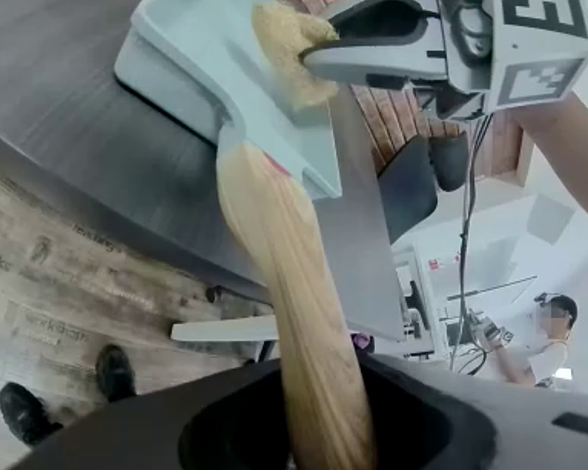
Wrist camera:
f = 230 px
At what distance from the camera does the spot at (183, 231) appear? 3.7 in
What's the straight distance from the sponge at pixel (284, 36) over to the spot at (241, 126)? 3.3 in
